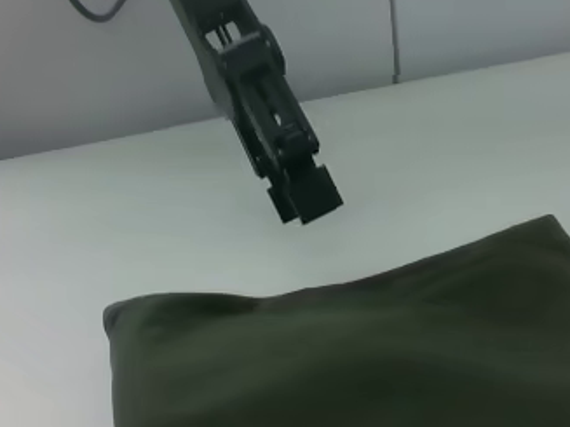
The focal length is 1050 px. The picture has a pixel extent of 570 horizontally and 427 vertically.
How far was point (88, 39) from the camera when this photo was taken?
0.772m

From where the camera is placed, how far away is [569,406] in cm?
38.3

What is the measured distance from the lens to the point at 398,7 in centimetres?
80.8

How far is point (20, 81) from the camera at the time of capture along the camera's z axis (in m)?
0.773

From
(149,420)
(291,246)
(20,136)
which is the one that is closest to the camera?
(149,420)

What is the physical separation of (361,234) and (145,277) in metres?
0.115

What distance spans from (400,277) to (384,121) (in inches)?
10.06

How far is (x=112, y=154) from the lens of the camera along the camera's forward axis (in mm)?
732

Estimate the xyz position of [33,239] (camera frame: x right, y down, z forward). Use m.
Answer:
(-0.144, 0.015, 0.611)

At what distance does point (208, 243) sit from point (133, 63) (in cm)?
25.7

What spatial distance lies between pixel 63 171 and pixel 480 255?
321mm

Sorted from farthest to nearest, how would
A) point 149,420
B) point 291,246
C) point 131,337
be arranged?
point 291,246, point 131,337, point 149,420

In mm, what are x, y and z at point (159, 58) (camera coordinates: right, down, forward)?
(-94, -116, 787)

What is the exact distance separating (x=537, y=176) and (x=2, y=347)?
1.008ft

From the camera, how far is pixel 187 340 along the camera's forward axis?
0.459m

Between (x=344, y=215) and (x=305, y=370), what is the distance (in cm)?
18.4

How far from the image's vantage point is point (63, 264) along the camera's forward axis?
57.1cm

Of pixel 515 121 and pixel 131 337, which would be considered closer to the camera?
pixel 131 337

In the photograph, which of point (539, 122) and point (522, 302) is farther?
point (539, 122)

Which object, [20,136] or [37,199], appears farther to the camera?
[20,136]

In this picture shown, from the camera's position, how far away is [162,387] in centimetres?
42.4

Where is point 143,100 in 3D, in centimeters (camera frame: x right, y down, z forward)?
(-10.7, -8.6, 79.5)

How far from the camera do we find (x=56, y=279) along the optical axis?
55.6 centimetres
